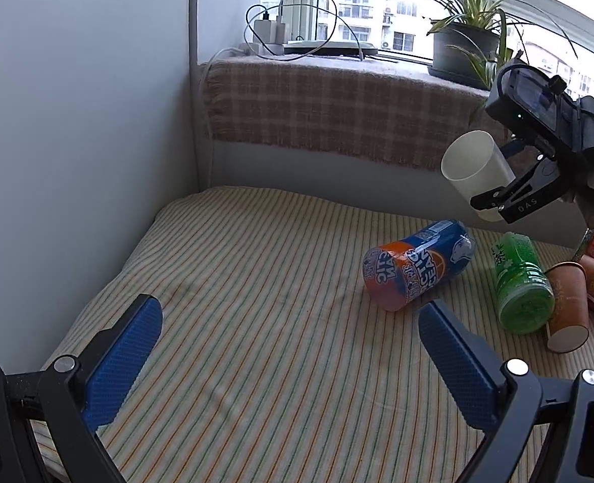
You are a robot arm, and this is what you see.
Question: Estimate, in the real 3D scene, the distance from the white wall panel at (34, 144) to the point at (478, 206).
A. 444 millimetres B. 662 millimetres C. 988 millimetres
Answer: A

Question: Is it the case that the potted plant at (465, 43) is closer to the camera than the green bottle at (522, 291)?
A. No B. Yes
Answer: A

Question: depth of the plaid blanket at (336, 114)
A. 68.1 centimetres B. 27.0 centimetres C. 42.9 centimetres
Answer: C

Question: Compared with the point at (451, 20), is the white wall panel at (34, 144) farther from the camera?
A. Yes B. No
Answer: B

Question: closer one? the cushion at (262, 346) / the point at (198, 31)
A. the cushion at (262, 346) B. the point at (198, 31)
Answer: A

